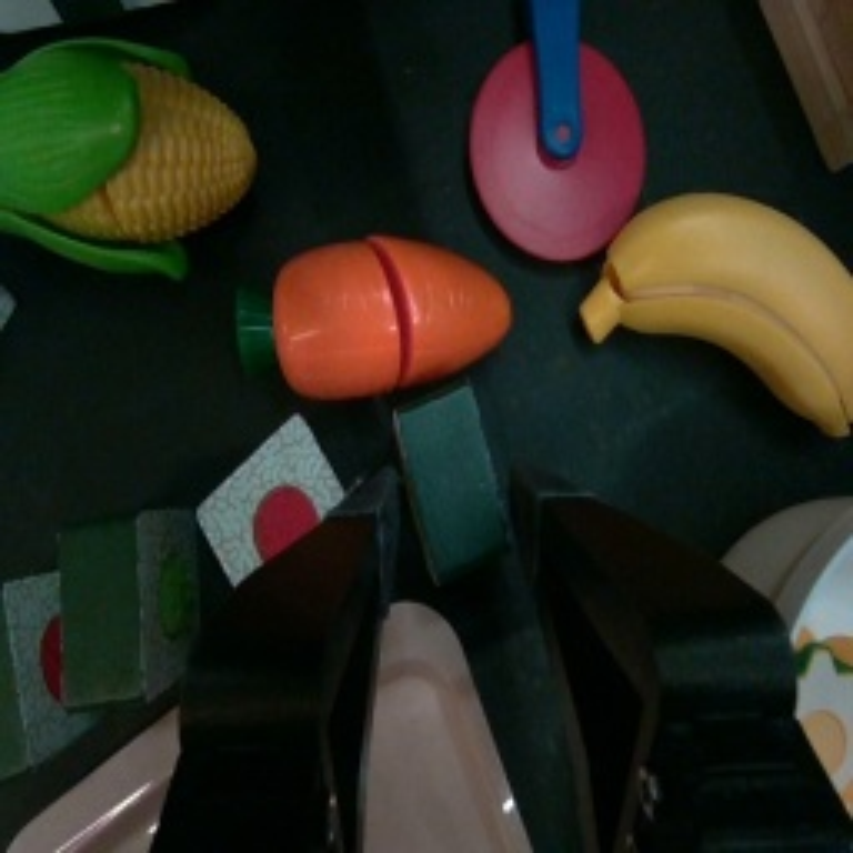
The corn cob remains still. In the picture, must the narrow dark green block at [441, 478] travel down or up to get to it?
Up
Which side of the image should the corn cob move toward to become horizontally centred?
Right
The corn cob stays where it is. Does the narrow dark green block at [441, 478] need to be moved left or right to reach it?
Left
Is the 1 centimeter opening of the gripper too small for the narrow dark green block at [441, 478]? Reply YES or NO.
YES
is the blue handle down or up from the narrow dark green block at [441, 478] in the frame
Up
